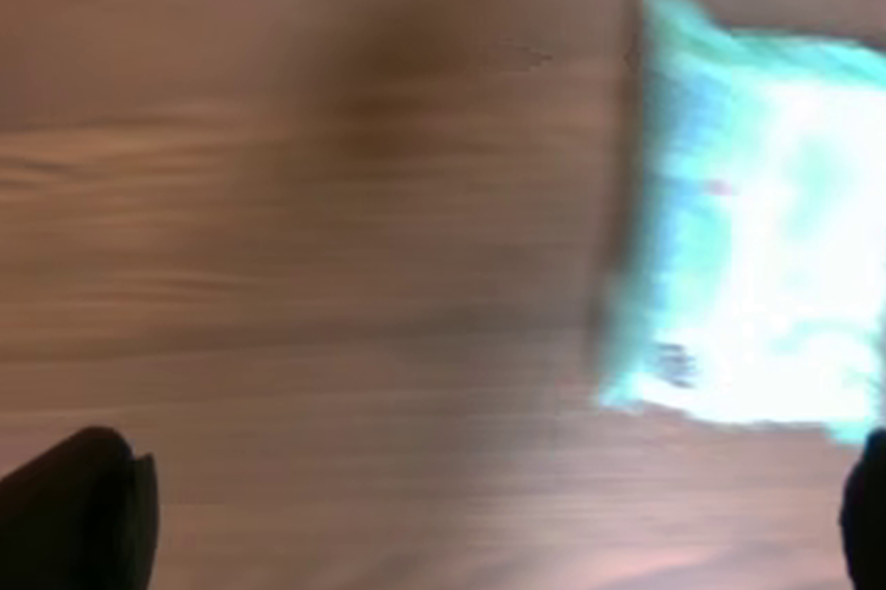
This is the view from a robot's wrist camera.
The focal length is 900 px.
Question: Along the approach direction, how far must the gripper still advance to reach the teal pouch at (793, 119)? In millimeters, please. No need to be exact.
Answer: Approx. 134mm

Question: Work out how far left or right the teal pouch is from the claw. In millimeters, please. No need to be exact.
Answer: Right 81mm

